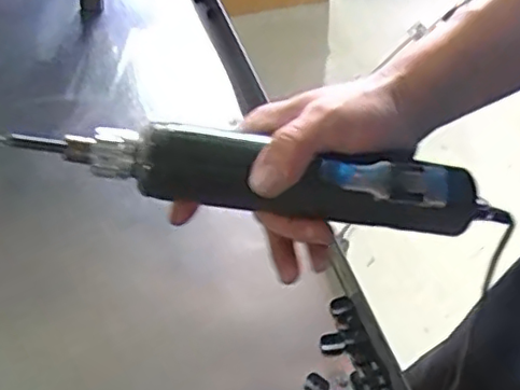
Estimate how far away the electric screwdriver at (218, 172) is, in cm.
34.4
